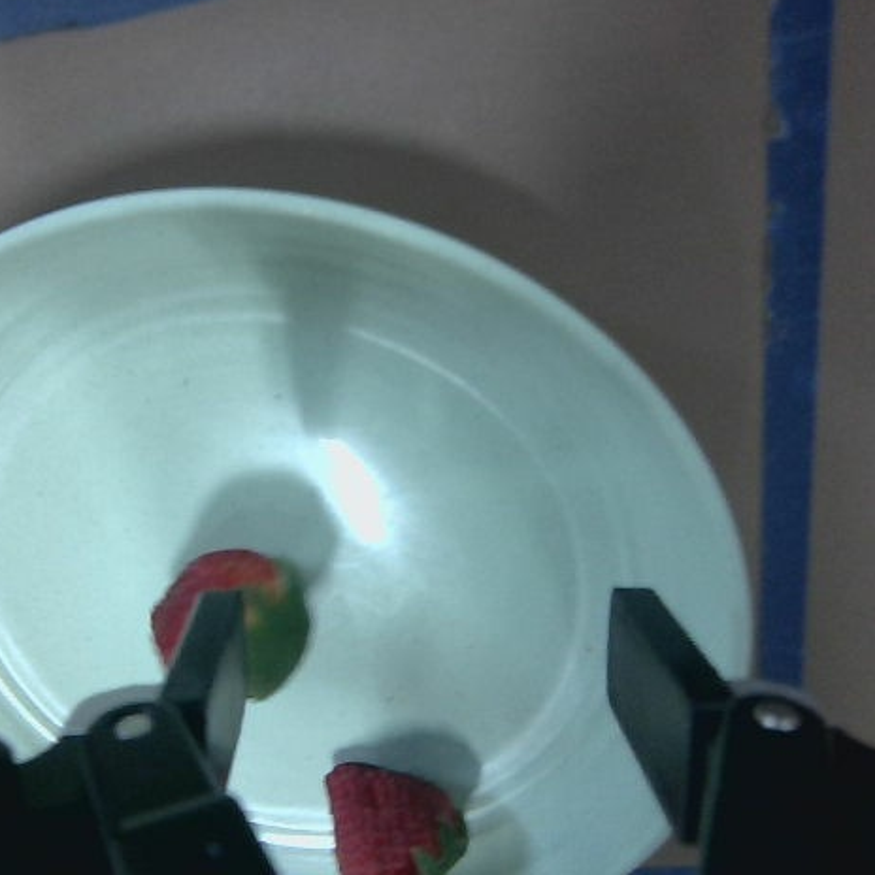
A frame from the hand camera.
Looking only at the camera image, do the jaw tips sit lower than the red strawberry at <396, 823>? no
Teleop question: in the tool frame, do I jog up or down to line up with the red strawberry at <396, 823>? down
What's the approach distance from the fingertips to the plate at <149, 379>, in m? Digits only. 0.030
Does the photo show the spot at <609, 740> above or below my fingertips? below
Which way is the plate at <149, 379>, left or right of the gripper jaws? left
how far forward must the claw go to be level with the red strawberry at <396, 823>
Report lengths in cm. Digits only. 3.5
